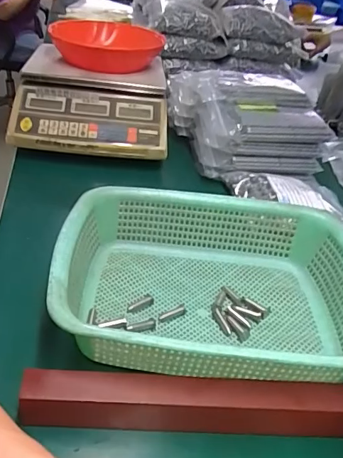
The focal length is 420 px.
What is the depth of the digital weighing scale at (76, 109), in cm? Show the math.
Opposite edges: (12, 104), (167, 119)
Actual size ~ 27.9 cm
Size in pixels = sqrt((167 - 12)**2 + (119 - 104)**2) = 156 px
Depth = focal length * actual size / size in pixels = 420 * 27.9 / 156 = 75.1 cm
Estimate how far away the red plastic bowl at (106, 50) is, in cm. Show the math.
Opposite edges: (49, 36), (165, 43)
Actual size ~ 22.4 cm
Size in pixels = sqrt((165 - 49)**2 + (43 - 36)**2) = 116 px
Depth = focal length * actual size / size in pixels = 420 * 22.4 / 116 = 81.1 cm
